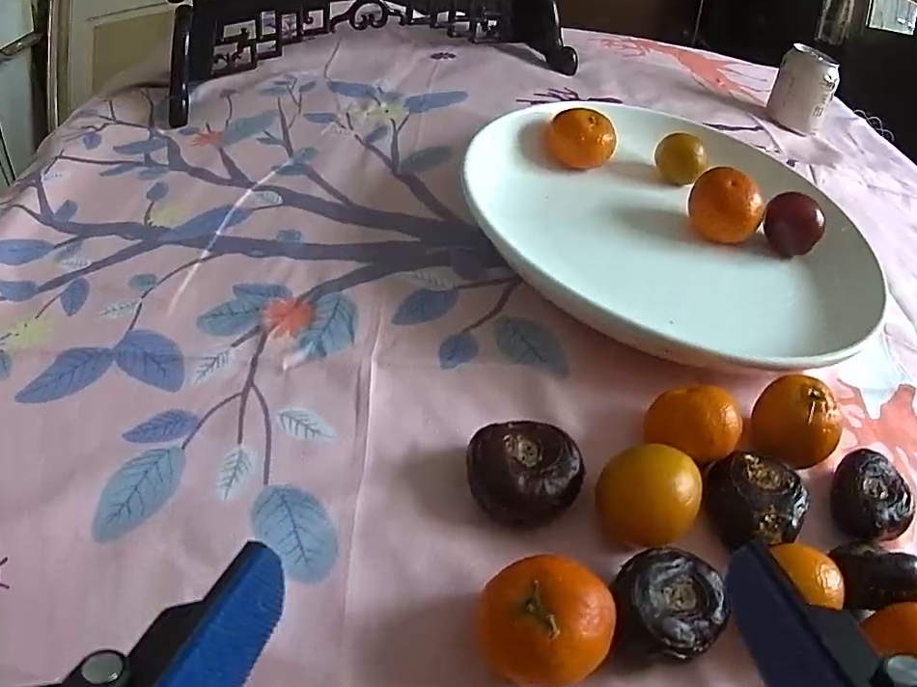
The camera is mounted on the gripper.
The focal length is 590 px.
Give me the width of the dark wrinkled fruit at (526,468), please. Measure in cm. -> ~4.0 cm
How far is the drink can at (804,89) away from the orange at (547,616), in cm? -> ~57.7 cm
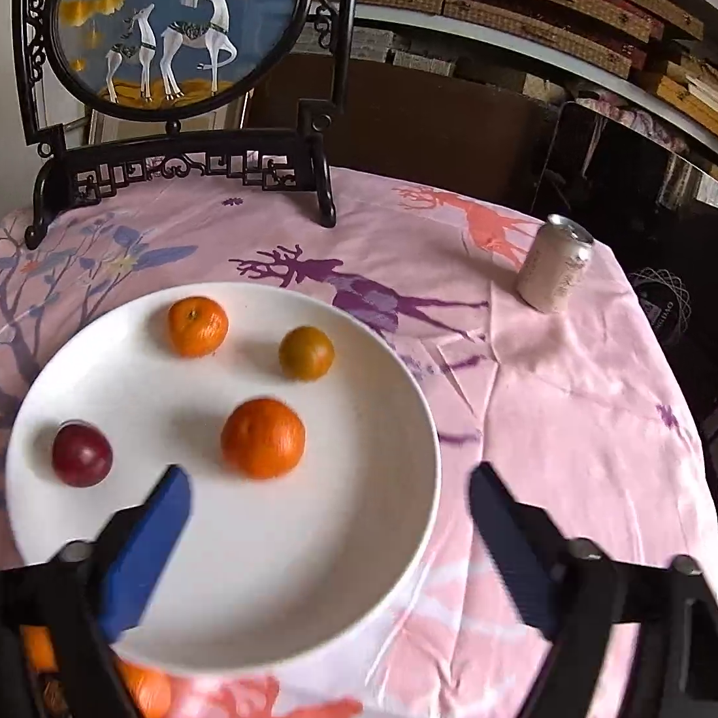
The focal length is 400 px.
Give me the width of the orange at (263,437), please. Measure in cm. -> ~4.3 cm
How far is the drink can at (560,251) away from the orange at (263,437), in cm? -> ~31.5 cm
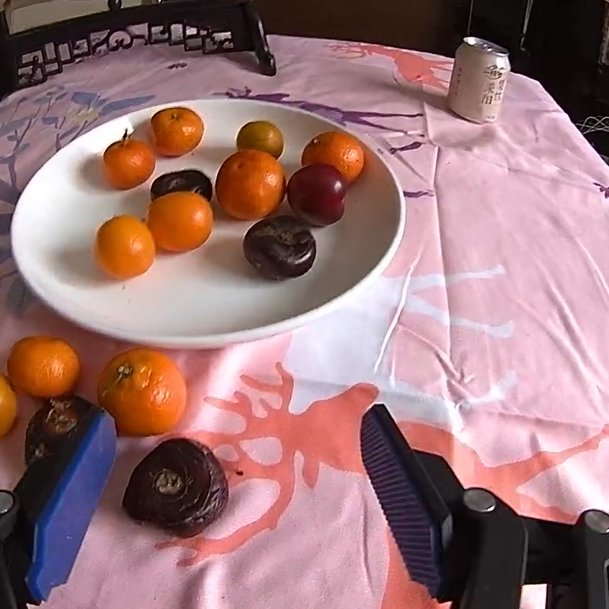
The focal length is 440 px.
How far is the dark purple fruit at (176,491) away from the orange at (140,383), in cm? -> ~4.7 cm
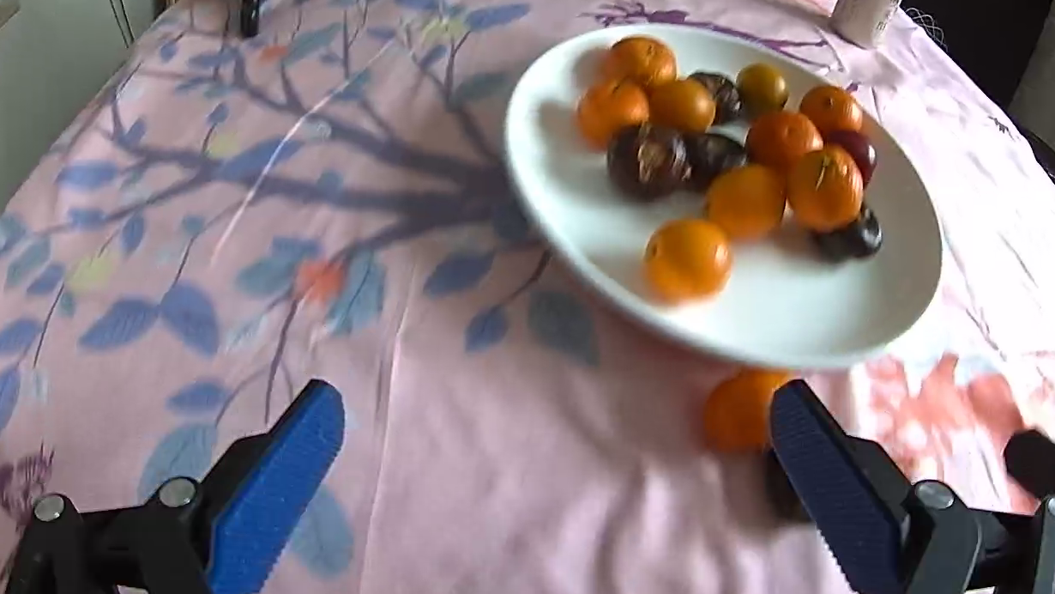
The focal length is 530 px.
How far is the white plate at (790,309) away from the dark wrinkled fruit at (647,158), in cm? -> ~10.0 cm
